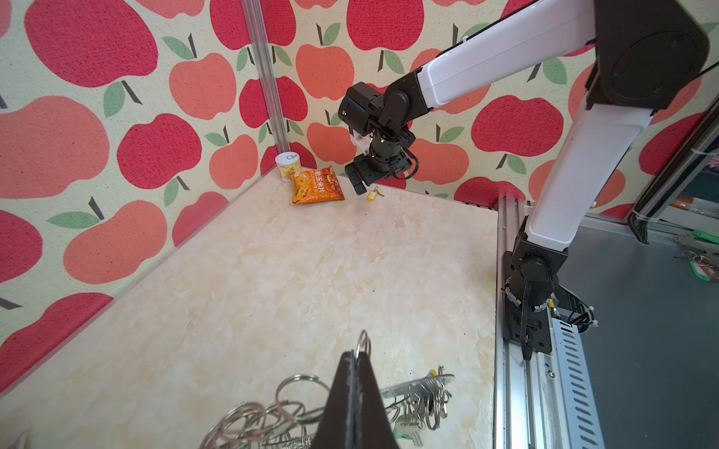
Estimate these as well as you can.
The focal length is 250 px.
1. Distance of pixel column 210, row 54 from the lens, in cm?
63.3 cm.
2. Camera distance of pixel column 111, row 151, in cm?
49.6 cm.
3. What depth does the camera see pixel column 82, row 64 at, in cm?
43.8 cm.
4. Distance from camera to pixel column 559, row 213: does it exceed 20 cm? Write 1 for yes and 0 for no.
1
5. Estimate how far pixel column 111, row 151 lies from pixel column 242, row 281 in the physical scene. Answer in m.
0.347 m.
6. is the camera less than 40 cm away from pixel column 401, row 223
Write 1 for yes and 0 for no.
0
